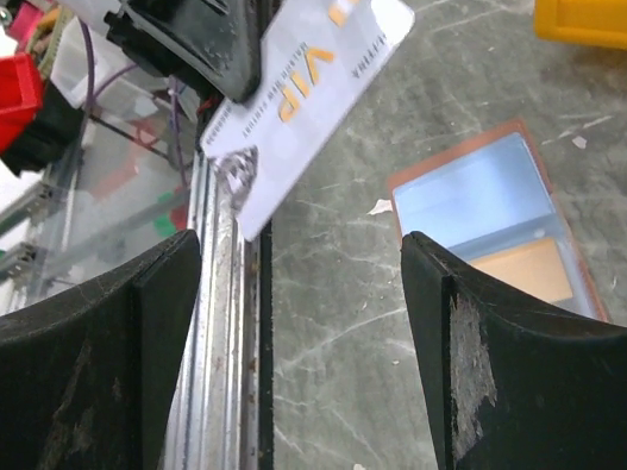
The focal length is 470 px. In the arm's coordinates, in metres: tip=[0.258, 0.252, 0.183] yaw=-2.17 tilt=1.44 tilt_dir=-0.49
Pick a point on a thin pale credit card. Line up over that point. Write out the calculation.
Thin pale credit card: at (339, 26)
Spot straight below the gripper: (308, 233)
Error right in the image ≈ 0.032 m
Error up in the image ≈ 0.046 m
Image right, in the arm's axes = (cos(yaw), sin(yaw)) = (cos(-2.17), sin(-2.17)) = (-0.564, -0.826)
Image up, in the arm's axes = (-sin(yaw), cos(yaw)) = (0.826, -0.564)
Move = error right × image right + error up × image up = 0.032 × (-0.564, -0.826) + 0.046 × (0.826, -0.564) = (0.020, -0.052) m
Target = tip + move = (0.258, 0.252) + (0.020, -0.052) = (0.278, 0.200) m
Length of the move = √(0.020² + (-0.052)²) = 0.056 m
Lined up already (within 0.02 m)? 0.056 ≥ 0.02, so no
